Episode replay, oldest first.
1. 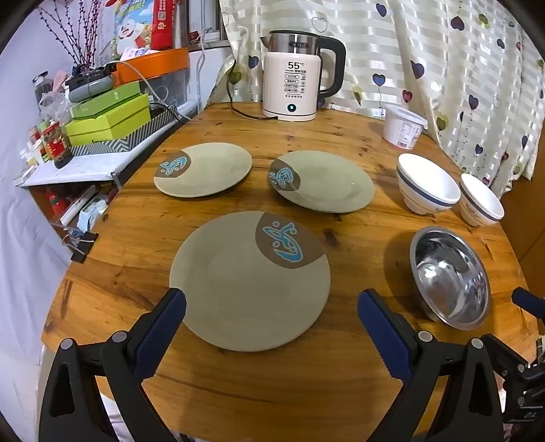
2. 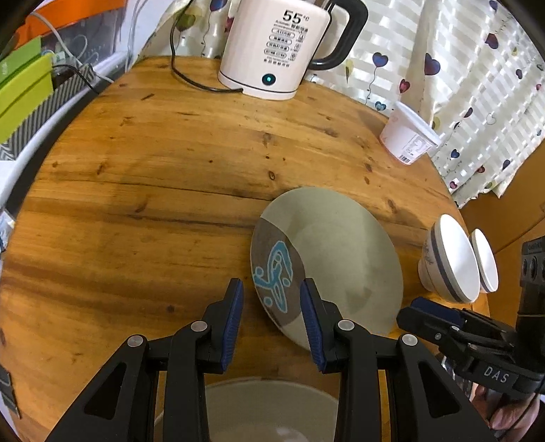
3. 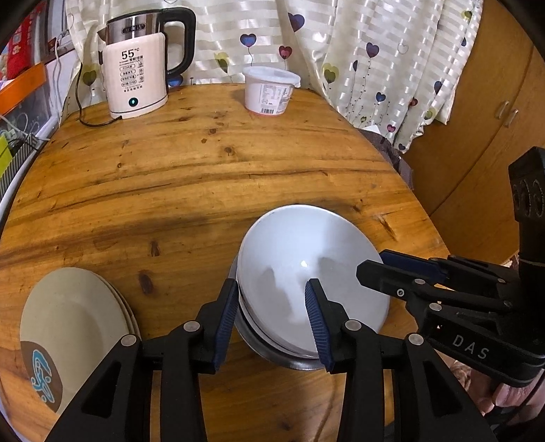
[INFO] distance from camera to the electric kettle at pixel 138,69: 27.5 centimetres.
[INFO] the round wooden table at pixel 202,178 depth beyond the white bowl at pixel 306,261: 11.2 centimetres.
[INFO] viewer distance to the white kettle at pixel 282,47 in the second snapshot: 23.1 centimetres.
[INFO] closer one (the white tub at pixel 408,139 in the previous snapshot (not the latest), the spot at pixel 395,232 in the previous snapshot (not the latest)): The spot at pixel 395,232 in the previous snapshot (not the latest).
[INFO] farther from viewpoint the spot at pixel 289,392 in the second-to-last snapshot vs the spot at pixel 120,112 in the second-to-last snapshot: The spot at pixel 120,112 in the second-to-last snapshot.
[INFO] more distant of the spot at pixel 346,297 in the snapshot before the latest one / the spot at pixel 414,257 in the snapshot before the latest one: The spot at pixel 414,257 in the snapshot before the latest one.
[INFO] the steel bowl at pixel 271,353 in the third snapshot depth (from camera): 11.7 centimetres.
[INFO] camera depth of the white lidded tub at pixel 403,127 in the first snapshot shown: 39.9 centimetres.
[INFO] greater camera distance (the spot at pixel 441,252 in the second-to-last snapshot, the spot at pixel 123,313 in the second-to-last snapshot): The spot at pixel 441,252 in the second-to-last snapshot.
